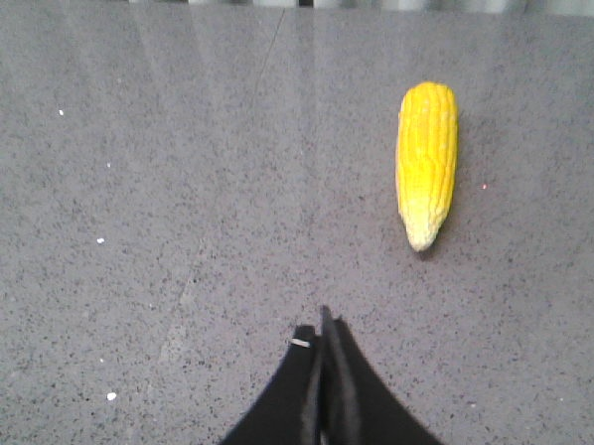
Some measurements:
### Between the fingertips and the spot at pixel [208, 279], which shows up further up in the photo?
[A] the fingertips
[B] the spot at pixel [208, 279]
[B] the spot at pixel [208, 279]

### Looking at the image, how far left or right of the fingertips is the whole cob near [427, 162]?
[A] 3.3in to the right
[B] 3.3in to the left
[A] 3.3in to the right

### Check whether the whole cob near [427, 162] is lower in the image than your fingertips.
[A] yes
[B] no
[B] no

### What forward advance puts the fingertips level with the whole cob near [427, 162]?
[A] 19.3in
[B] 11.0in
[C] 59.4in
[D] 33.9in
[B] 11.0in

